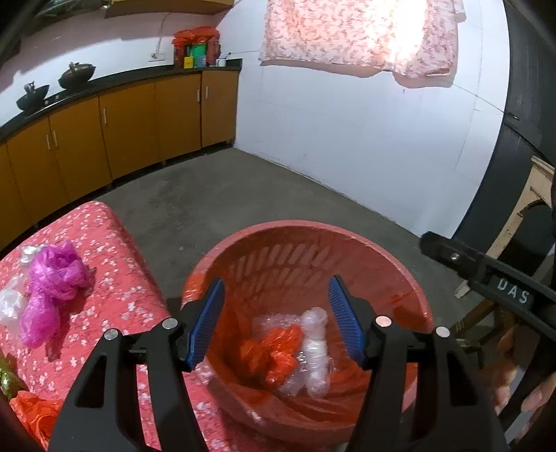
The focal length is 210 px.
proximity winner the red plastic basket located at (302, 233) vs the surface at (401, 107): The red plastic basket located at (302, 233).
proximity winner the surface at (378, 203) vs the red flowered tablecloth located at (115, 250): The red flowered tablecloth located at (115, 250).
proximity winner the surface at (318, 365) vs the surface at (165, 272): The surface at (318, 365).
